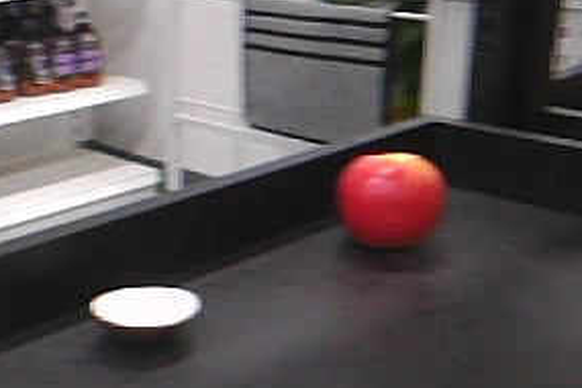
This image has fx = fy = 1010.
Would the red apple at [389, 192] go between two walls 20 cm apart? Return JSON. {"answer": true}
